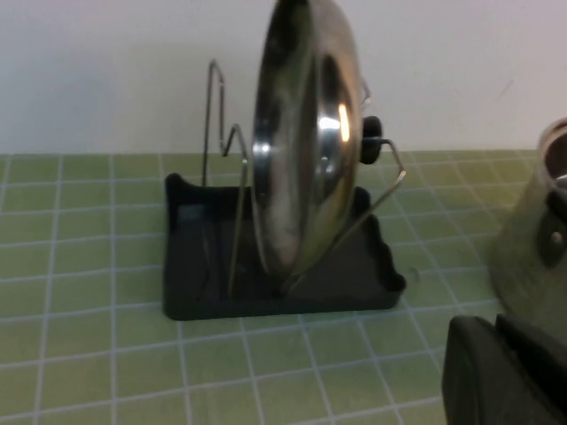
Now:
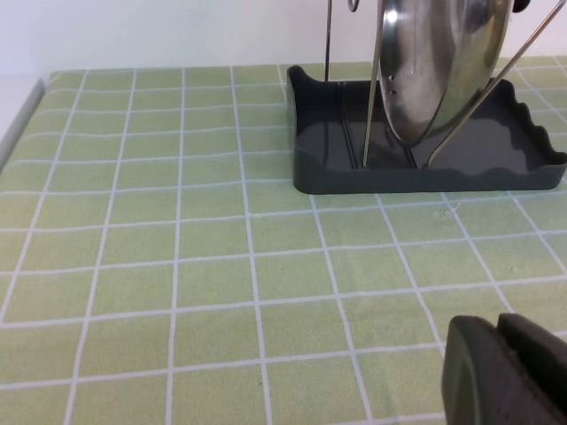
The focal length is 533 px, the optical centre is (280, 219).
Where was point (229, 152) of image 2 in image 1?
[102, 269]
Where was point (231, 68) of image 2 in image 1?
[112, 157]
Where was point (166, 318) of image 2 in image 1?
out of view
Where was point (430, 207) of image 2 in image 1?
[286, 333]
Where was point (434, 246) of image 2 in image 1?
[285, 379]
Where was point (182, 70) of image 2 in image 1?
[60, 158]
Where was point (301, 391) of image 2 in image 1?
out of view
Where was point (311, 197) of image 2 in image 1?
[179, 324]
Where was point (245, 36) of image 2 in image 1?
[124, 130]
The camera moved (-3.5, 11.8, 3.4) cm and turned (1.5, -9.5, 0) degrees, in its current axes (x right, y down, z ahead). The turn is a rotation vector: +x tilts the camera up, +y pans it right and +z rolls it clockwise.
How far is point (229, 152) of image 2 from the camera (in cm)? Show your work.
Same point in image 1: (102, 269)
Lens distortion: small
Without the rotation = (102, 269) rotated by (-1.5, 9.5, 0) degrees = (196, 281)
Shift in y = 281 − 152 = 129 px
Pixels from centre = 281 − 219 = 62 px
Depth = (focal length × move down − pixels from centre × move ahead) / shift = (533 × 11.8 − 62 × 3.4) / 129 = (6289.4 − 210.8) / 129 = 6078.6 / 129 = 47.1 cm
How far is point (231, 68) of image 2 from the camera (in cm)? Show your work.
Same point in image 1: (112, 157)
Lens distortion: small
Without the rotation = (112, 157) rotated by (-1.5, 9.5, 0) degrees = (205, 173)
Shift in y = 173 − 68 = 105 px
Pixels from centre = 173 − 219 = -46 px
Depth = (focal length × move down − pixels from centre × move ahead) / shift = (533 × 11.8 − (-46) × 3.4) / 105 = (6289.4 − (-156.4)) / 105 = 6445.8 / 105 = 61.4 cm
